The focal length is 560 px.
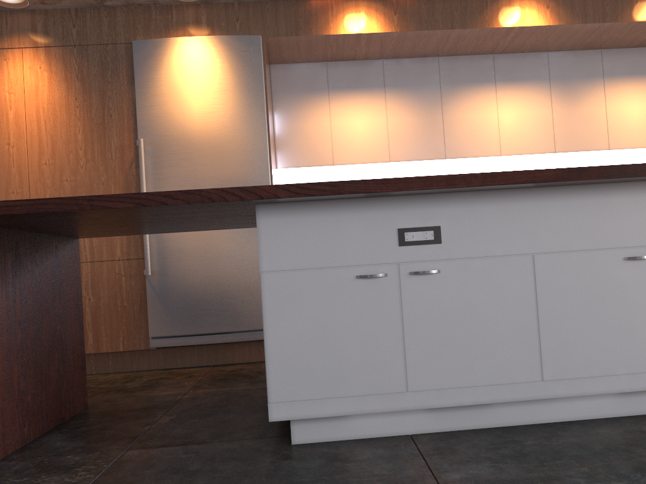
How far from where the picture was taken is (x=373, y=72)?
481 centimetres

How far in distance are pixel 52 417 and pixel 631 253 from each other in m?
2.62

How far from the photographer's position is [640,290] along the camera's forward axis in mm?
2144

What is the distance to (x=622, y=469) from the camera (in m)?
1.66

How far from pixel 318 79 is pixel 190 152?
4.47ft

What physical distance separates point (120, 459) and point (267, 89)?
2.95m

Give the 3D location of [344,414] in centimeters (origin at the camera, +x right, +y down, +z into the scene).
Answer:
(-1, 60, 207)

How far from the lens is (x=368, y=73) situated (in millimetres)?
4806

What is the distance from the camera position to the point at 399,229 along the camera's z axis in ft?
6.88

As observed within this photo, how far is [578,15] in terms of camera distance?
4360 millimetres

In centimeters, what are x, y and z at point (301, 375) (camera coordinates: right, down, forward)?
(-17, 45, 206)

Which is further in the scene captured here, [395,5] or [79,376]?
[395,5]

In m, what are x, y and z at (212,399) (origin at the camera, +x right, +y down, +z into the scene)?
(-0.72, 0.78, 2.98)

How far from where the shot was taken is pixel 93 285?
4086mm

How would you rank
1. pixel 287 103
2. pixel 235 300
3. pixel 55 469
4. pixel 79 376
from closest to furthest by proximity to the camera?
pixel 55 469 < pixel 79 376 < pixel 235 300 < pixel 287 103

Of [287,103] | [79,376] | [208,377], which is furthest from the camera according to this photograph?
[287,103]

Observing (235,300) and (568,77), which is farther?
(568,77)

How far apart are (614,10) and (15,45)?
456cm

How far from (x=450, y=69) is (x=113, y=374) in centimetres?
367

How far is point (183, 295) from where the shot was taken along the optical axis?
4.06 metres

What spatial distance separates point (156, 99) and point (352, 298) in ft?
9.16

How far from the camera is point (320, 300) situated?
207 cm

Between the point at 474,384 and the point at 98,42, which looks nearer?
the point at 474,384
